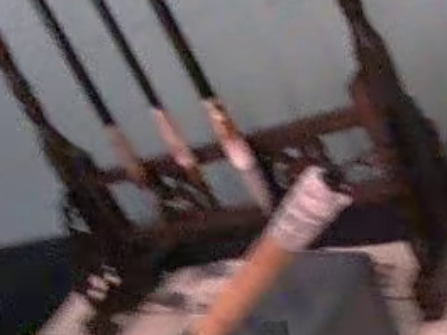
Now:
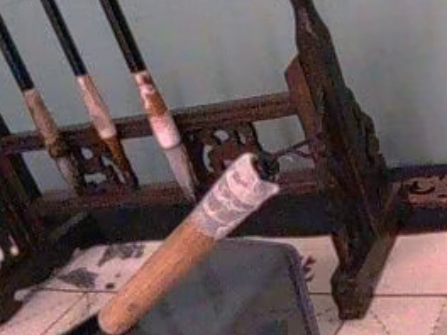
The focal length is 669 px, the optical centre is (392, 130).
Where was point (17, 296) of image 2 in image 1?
[118, 321]
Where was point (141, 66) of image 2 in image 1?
[211, 95]
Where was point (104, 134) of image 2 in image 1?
[182, 162]
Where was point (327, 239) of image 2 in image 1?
[403, 244]
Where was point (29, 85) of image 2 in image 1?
[111, 122]
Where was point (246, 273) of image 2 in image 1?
[327, 282]
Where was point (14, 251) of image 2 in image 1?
[112, 278]
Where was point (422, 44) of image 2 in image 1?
out of view
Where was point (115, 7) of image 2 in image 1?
[183, 41]
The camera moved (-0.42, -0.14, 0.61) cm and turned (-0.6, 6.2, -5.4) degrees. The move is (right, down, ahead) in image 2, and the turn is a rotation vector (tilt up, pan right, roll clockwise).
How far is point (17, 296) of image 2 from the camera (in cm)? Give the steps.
Same point in image 1: (118, 321)
Lens distortion: small
Without the rotation = (118, 321) rotated by (0.6, -6.2, 5.4) degrees = (12, 292)
Parallax in x = 12 − 17 = -5 px, too small to triangulate
Depth by eye ≈ 44.8 cm
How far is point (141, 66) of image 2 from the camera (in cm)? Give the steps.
Same point in image 1: (211, 95)
Lens distortion: small
Without the rotation = (211, 95) rotated by (0.6, -6.2, 5.4) degrees = (135, 66)
Parallax in x = 135 − 141 = -6 px, too small to triangulate
Depth by eye ≈ 35.3 cm
